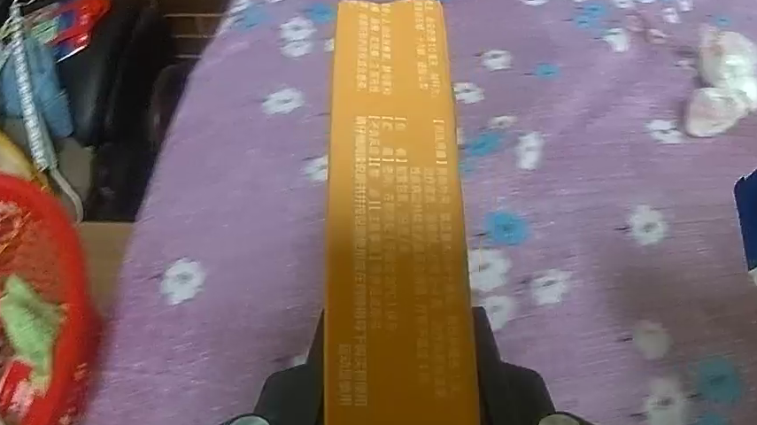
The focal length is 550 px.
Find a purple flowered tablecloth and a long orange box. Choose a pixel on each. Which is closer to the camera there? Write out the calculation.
Purple flowered tablecloth: pixel (586, 142), depth ≈ 31.9 cm
Long orange box: pixel (400, 230), depth ≈ 9.1 cm
Comparison: 9.1 < 31.9
Closer: long orange box
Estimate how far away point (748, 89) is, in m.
0.314
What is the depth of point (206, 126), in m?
0.327
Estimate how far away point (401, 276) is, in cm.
8.7
